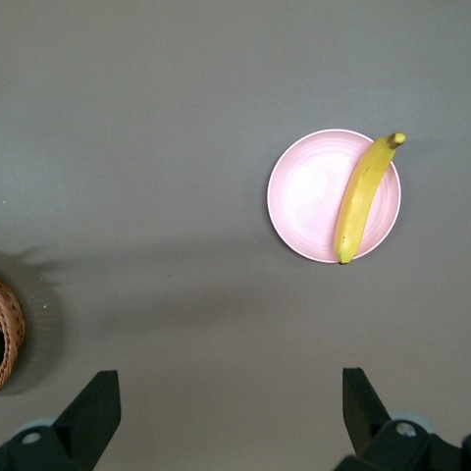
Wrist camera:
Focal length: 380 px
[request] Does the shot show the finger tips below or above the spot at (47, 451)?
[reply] above
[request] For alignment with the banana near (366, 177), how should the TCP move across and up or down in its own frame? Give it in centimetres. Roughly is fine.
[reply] right 17; up 10
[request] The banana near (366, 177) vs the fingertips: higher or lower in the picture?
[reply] higher
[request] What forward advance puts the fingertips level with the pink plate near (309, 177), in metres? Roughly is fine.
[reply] 0.43
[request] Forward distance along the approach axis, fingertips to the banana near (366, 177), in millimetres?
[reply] 380
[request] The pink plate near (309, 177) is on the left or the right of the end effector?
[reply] right
